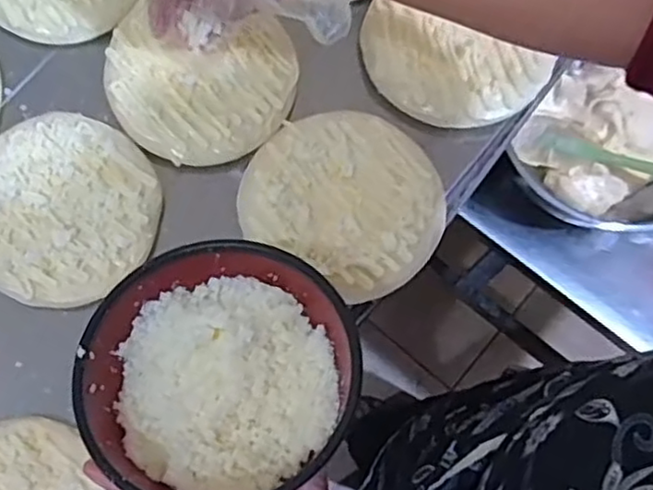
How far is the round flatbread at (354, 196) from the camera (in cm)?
49.0
